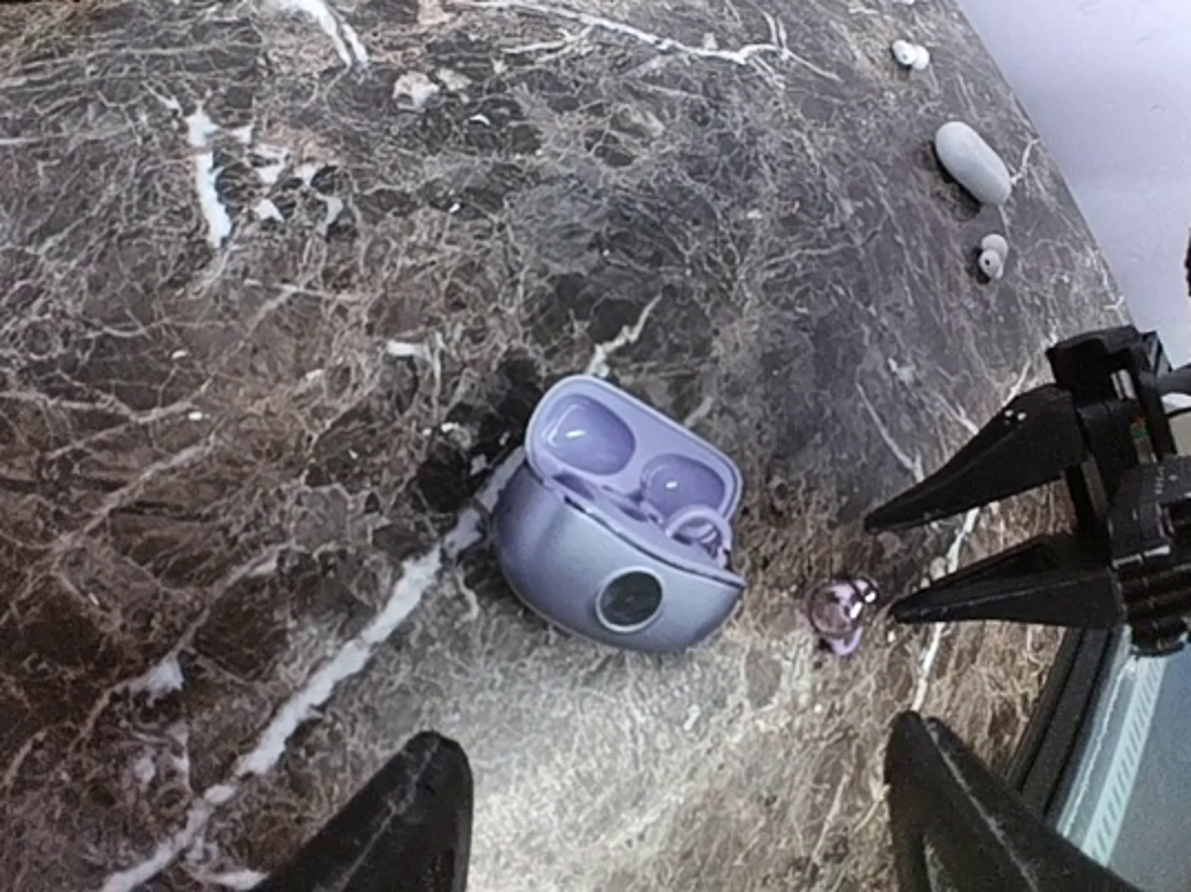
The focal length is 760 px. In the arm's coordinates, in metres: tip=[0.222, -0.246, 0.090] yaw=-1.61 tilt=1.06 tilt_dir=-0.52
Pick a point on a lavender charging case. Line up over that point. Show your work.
Lavender charging case: pixel (616, 514)
Going straight down, the gripper lands at: (451, 742)
Offset right in the picture ≈ 0.022 m
Offset up in the picture ≈ 0.050 m
Picture right, in the arm's axes = (cos(yaw), sin(yaw)) = (cos(-1.61), sin(-1.61)) = (-0.039, -0.999)
Picture up, in the arm's axes = (-sin(yaw), cos(yaw)) = (0.999, -0.039)
Move = offset right × picture right + offset up × picture up = 0.022 × (-0.039, -0.999) + 0.050 × (0.999, -0.039) = (0.049, -0.024) m
Goal = tip + move = (0.222, -0.246) + (0.049, -0.024) = (0.271, -0.270) m
Length of the move = √(0.049² + (-0.024)²) = 0.055 m
Lined up before moving (within 0.02 m)? 0.055 ≥ 0.02, so no
